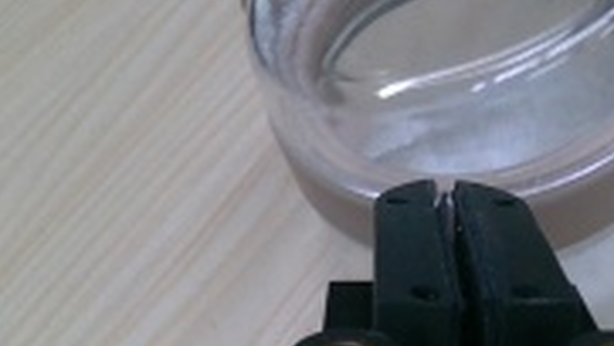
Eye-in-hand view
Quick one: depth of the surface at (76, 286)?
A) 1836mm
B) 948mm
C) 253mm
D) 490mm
C
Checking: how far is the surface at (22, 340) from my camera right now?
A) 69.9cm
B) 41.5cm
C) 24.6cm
C
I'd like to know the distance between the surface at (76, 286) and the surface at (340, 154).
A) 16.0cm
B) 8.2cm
A
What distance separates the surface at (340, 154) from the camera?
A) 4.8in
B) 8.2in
A
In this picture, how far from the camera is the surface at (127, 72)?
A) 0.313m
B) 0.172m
A
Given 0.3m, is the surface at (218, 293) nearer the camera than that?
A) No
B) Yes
B
